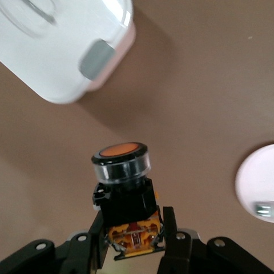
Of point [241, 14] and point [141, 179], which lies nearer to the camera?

point [141, 179]

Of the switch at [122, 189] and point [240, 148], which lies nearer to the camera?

switch at [122, 189]

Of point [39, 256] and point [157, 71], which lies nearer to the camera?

point [39, 256]

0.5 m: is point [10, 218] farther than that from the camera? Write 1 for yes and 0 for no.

1

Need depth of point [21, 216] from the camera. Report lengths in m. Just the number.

0.664

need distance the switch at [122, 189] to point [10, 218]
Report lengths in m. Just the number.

0.693

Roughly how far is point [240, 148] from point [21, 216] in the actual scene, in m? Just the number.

0.632

